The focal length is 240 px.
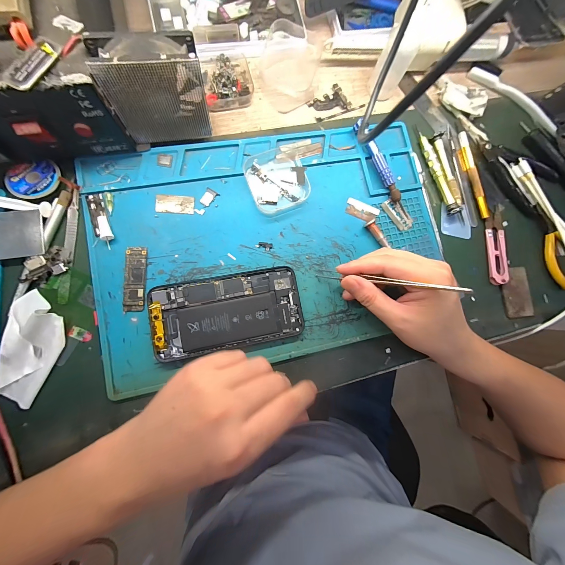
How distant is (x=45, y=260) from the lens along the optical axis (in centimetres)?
22.5

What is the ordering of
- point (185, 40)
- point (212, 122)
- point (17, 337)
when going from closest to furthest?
point (185, 40), point (17, 337), point (212, 122)

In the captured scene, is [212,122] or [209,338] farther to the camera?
[212,122]

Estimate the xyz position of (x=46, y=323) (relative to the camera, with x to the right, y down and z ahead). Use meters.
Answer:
(-0.215, 0.038, 0.217)

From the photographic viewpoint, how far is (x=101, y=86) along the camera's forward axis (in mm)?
186

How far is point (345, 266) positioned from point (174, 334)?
0.596 feet

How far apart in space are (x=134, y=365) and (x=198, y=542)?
22.8cm

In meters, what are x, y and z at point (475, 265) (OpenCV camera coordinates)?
(0.238, -0.020, 0.293)

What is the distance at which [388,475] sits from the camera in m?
0.370

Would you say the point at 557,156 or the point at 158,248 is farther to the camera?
the point at 557,156

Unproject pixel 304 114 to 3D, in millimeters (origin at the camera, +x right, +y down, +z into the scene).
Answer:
(28, -206, 292)

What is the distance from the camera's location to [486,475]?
946 millimetres

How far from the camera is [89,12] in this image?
0.671 feet

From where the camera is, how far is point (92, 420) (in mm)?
224

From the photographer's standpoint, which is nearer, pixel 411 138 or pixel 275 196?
pixel 275 196

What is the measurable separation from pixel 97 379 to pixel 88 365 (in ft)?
0.053

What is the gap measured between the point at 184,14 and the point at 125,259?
0.294 meters

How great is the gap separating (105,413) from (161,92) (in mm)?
297

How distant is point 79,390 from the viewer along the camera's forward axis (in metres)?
0.225

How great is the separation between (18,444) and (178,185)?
0.916 feet

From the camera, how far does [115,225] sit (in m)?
0.242

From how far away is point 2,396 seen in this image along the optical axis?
21.7 cm

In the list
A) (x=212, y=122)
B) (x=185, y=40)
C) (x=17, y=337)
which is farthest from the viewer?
(x=212, y=122)
